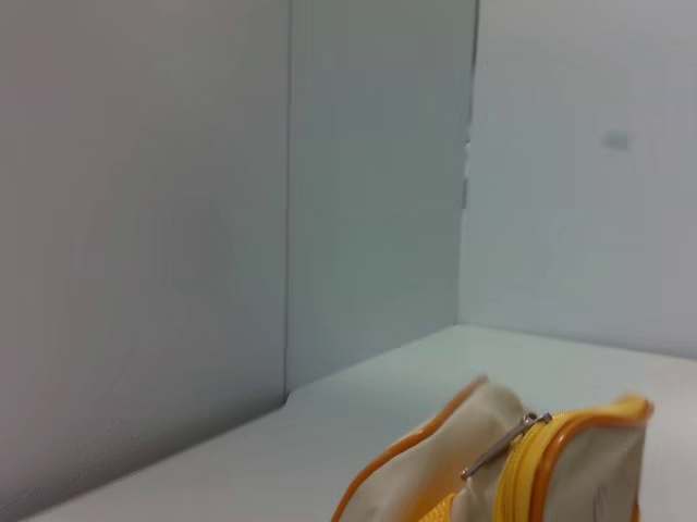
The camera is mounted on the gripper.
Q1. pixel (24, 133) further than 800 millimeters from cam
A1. No.

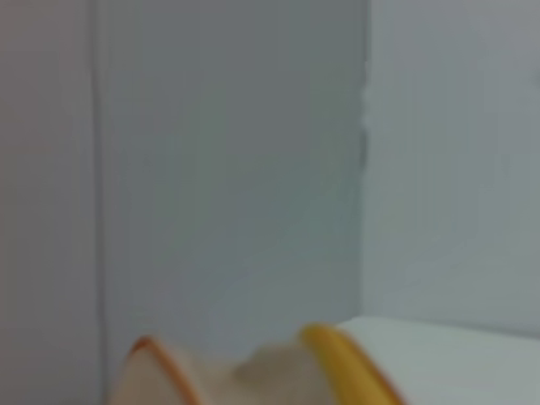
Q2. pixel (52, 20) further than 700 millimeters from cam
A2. No.

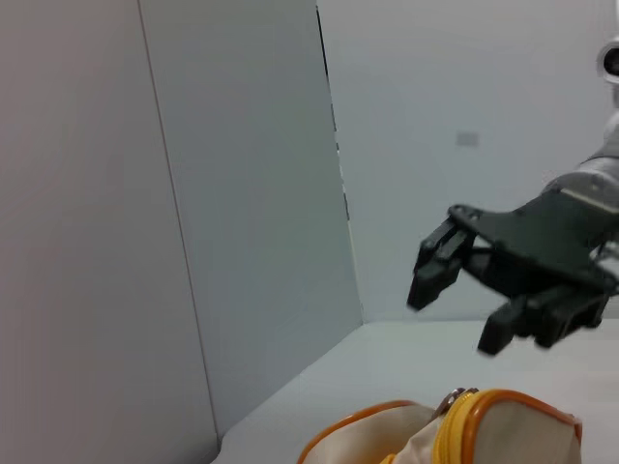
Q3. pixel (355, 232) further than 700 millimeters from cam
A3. Yes.

